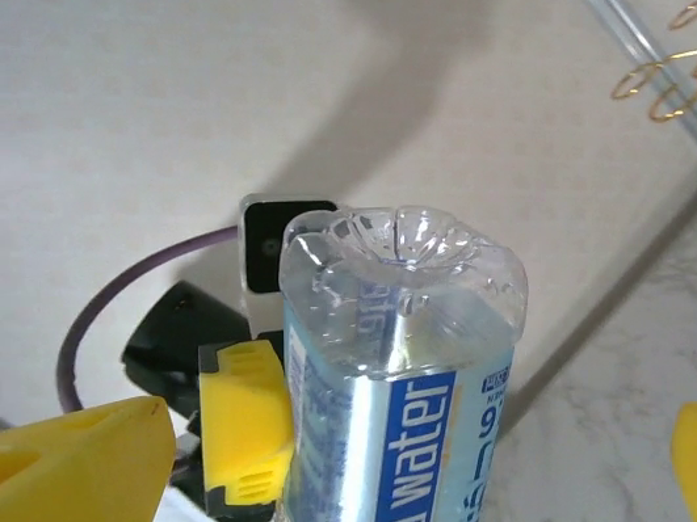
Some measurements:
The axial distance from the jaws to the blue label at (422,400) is 1.8 cm.
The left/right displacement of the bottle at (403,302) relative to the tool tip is 0.5 cm left.
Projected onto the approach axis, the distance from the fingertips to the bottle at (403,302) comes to 3.1 cm.
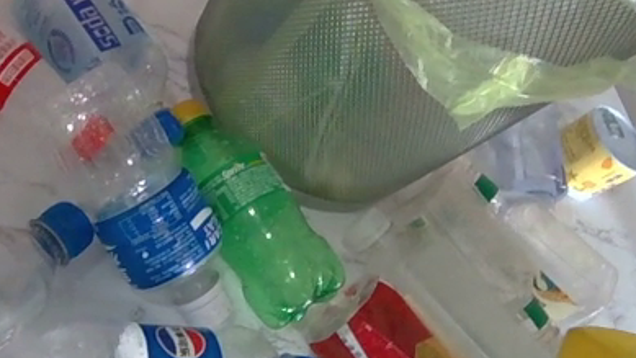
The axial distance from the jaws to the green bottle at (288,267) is 23.2 cm.
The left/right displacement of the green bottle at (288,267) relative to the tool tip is 2.8 cm right.
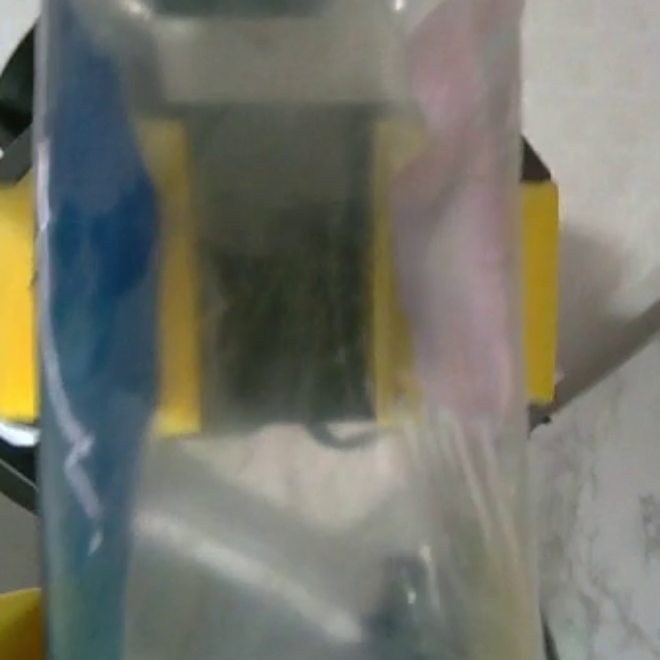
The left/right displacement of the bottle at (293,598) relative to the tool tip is 1.2 cm left.
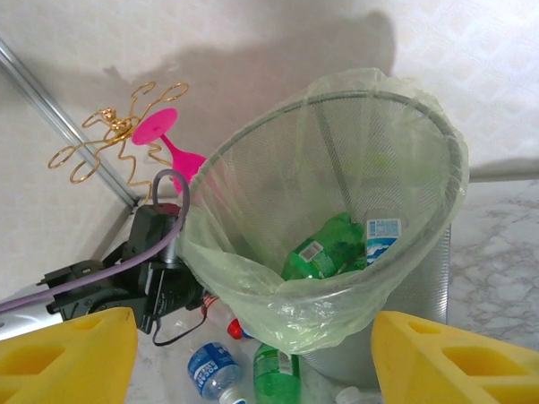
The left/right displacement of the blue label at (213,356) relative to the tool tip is 5.7 cm left.
